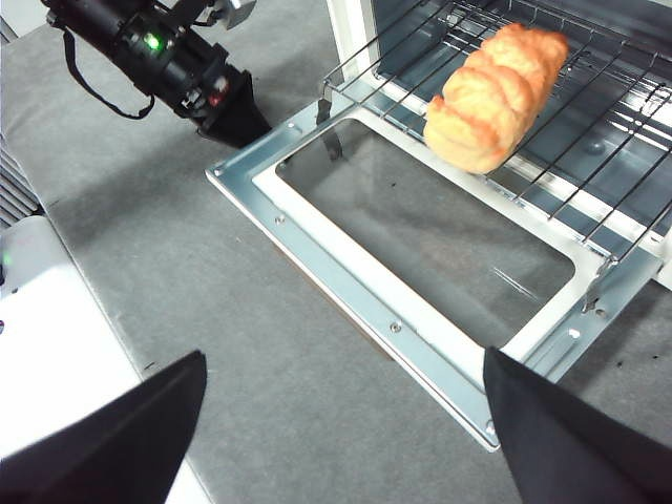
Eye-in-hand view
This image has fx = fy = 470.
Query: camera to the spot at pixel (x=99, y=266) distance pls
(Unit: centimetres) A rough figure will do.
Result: 42 cm, roughly.
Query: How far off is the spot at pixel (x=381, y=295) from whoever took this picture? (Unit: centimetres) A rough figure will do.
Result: That's 31 cm.
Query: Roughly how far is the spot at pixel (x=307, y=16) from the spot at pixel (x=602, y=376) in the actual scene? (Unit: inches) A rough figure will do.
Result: Somewhere around 19 in.
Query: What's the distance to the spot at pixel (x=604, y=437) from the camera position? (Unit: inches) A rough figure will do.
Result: Roughly 3 in from the viewpoint.
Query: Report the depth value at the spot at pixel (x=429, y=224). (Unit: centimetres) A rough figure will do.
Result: The spot at pixel (x=429, y=224) sits about 38 cm away.
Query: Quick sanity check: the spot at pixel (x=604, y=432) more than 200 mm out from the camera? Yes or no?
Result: no
